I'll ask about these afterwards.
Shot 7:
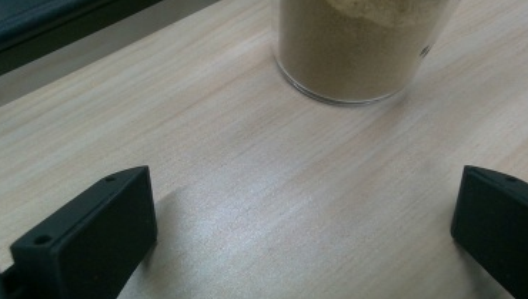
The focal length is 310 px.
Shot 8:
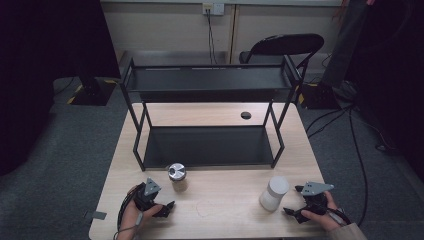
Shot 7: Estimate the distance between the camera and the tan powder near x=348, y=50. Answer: 11.0 cm
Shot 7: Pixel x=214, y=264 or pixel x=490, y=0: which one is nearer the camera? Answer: Pixel x=214, y=264
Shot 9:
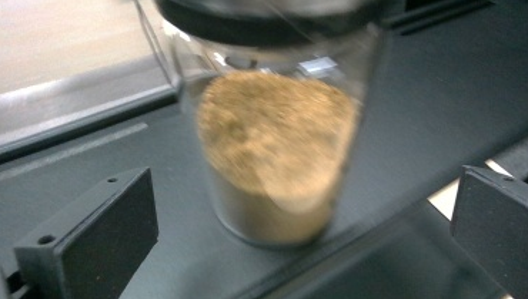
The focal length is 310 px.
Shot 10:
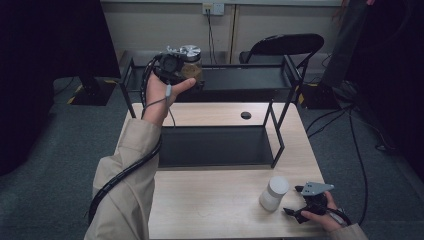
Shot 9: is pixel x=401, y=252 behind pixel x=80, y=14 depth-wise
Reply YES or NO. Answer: NO
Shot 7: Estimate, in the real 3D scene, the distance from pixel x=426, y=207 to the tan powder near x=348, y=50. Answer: 6.6 cm
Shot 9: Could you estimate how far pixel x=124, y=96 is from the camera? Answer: 171.8 cm
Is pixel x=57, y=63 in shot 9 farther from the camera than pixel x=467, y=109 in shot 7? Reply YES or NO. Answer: YES
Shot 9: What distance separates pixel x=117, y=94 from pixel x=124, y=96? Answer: 4.8 cm
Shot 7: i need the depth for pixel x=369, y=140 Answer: 13.2 cm
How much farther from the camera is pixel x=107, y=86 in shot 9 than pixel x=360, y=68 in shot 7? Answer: 167.0 cm
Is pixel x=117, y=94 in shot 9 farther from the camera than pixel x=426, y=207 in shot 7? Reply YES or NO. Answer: YES
